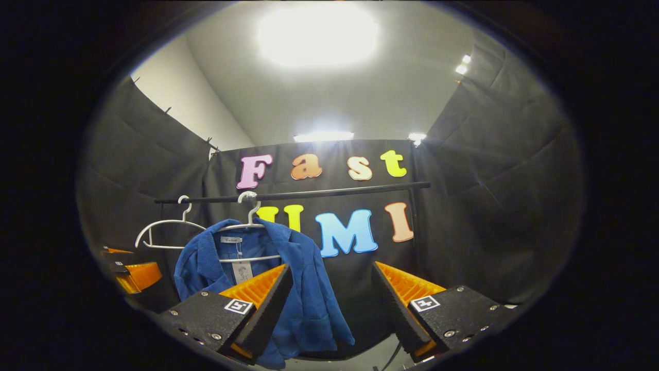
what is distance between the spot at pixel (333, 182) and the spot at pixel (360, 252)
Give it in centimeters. 55
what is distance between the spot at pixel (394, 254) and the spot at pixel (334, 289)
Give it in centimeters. 43
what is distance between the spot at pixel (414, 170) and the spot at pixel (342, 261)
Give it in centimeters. 93
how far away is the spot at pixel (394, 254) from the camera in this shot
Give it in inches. 35
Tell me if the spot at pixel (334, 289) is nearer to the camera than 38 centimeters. Nope.
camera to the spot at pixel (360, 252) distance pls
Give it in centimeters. 89
